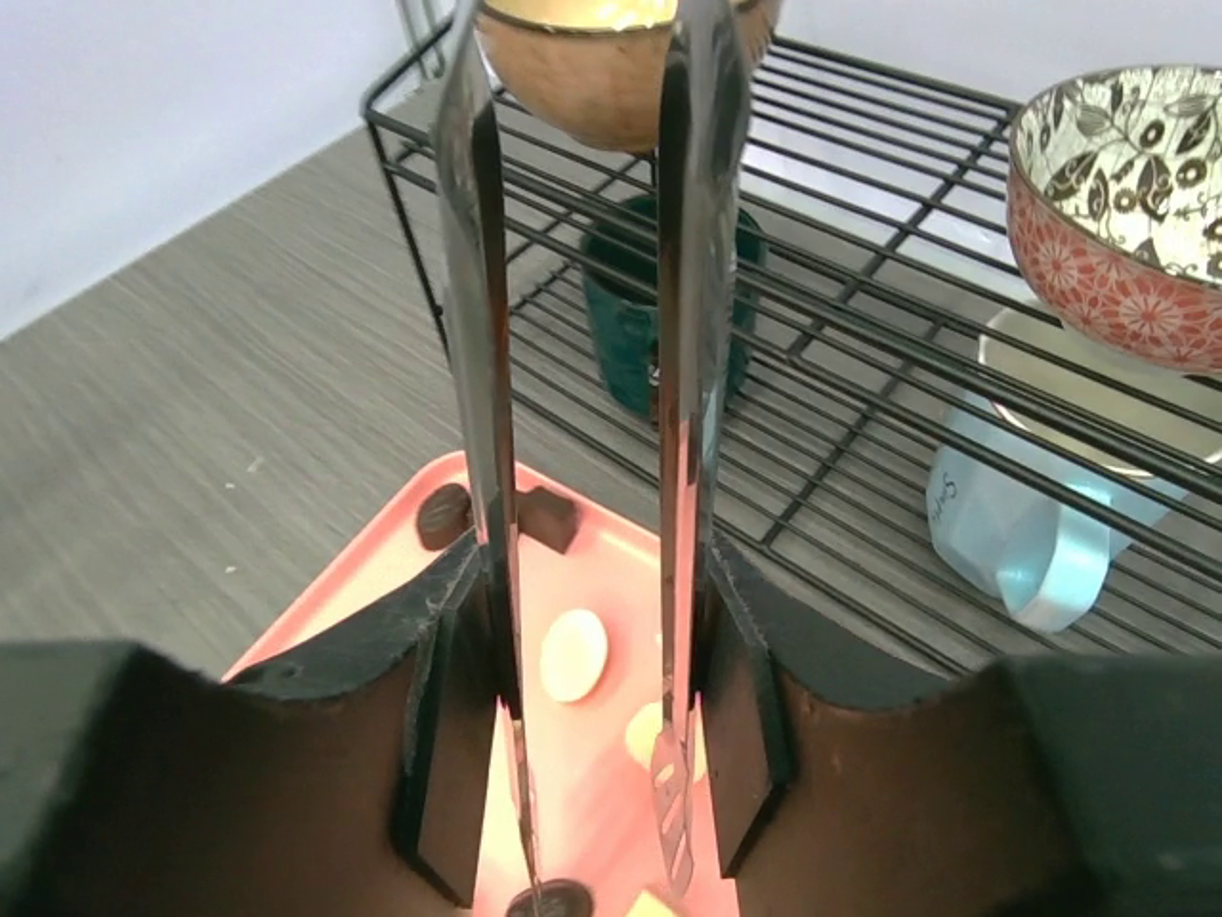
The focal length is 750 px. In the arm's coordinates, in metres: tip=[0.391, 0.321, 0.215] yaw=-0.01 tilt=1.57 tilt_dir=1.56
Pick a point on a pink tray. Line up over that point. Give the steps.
Pink tray: at (596, 810)
Going straight down, the gripper lands at: (644, 807)
Gap right in the picture ≈ -0.019 m
Gap up in the picture ≈ 0.000 m
Picture right, in the arm's axes = (cos(yaw), sin(yaw)) = (cos(-0.01), sin(-0.01)) = (1.000, -0.010)
Picture up, in the arm's axes = (-sin(yaw), cos(yaw)) = (0.010, 1.000)
Move = gap right · picture right + gap up · picture up = -0.019 · (1.000, -0.010) + 0.000 · (0.010, 1.000) = (-0.019, 0.000) m
New position = tip + move = (0.391, 0.321) + (-0.019, 0.000) = (0.372, 0.321) m
Length of the move = √((-0.019)² + 0.000²) = 0.019 m
Lined up before moving (within 0.02 m)? 0.019 < 0.02, so yes
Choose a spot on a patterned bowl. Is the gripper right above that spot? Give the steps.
Patterned bowl: at (1114, 201)
Going straight down, the gripper lands at: (644, 807)
Gap right in the picture ≈ 0.171 m
Gap up in the picture ≈ 0.147 m
Picture right, in the arm's axes = (cos(yaw), sin(yaw)) = (cos(-0.01), sin(-0.01)) = (1.000, -0.010)
Picture up, in the arm's axes = (-sin(yaw), cos(yaw)) = (0.010, 1.000)
Move = gap right · picture right + gap up · picture up = 0.171 · (1.000, -0.010) + 0.147 · (0.010, 1.000) = (0.172, 0.145) m
New position = tip + move = (0.391, 0.321) + (0.172, 0.145) = (0.563, 0.466) m
Length of the move = √(0.172² + 0.145²) = 0.225 m
Lined up (within 0.02 m)? 0.225 ≥ 0.02, so no
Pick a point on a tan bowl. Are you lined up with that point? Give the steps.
Tan bowl: at (579, 62)
Going straight down, the gripper lands at: (644, 807)
Gap right in the picture ≈ -0.010 m
Gap up in the picture ≈ 0.196 m
Picture right, in the arm's axes = (cos(yaw), sin(yaw)) = (cos(-0.01), sin(-0.01)) = (1.000, -0.010)
Picture up, in the arm's axes = (-sin(yaw), cos(yaw)) = (0.010, 1.000)
Move = gap right · picture right + gap up · picture up = -0.010 · (1.000, -0.010) + 0.196 · (0.010, 1.000) = (-0.008, 0.196) m
New position = tip + move = (0.391, 0.321) + (-0.008, 0.196) = (0.383, 0.517) m
Length of the move = √((-0.008)² + 0.196²) = 0.196 m
Lined up (within 0.02 m)? 0.196 ≥ 0.02, so no
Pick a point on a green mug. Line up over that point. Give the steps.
Green mug: at (621, 314)
Going straight down, the gripper lands at: (644, 807)
Gap right in the picture ≈ -0.002 m
Gap up in the picture ≈ 0.185 m
Picture right, in the arm's axes = (cos(yaw), sin(yaw)) = (cos(-0.01), sin(-0.01)) = (1.000, -0.010)
Picture up, in the arm's axes = (-sin(yaw), cos(yaw)) = (0.010, 1.000)
Move = gap right · picture right + gap up · picture up = -0.002 · (1.000, -0.010) + 0.185 · (0.010, 1.000) = (0.000, 0.185) m
New position = tip + move = (0.391, 0.321) + (0.000, 0.185) = (0.391, 0.506) m
Length of the move = √(0.000² + 0.185²) = 0.185 m
Lined up before moving (within 0.02 m)? 0.185 ≥ 0.02, so no
